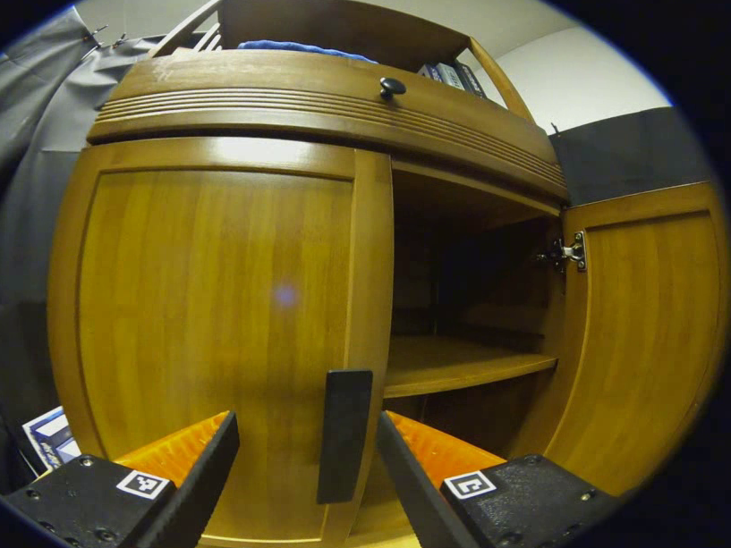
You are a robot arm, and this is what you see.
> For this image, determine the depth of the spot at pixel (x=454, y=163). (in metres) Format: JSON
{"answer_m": 0.249}
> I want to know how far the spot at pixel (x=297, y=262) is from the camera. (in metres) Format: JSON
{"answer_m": 0.186}
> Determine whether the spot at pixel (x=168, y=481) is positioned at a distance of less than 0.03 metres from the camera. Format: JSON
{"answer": false}
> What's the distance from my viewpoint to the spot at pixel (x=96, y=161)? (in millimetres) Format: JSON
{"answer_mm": 130}
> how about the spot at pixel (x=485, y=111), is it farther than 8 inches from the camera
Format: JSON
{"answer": true}
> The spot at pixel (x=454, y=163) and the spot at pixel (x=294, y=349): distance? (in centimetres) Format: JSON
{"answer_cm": 23.4}
